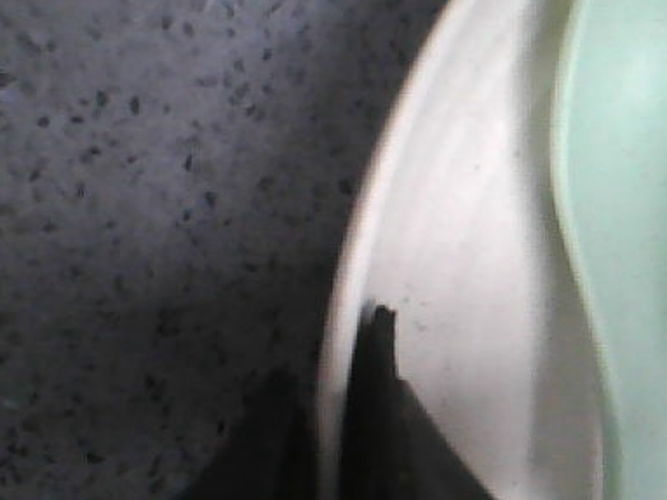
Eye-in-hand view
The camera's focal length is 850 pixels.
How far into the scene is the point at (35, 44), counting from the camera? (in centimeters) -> 13.3cm
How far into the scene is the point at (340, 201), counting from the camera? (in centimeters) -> 14.8cm
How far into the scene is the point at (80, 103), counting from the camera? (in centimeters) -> 13.5cm
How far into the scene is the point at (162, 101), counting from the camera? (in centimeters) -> 13.9cm
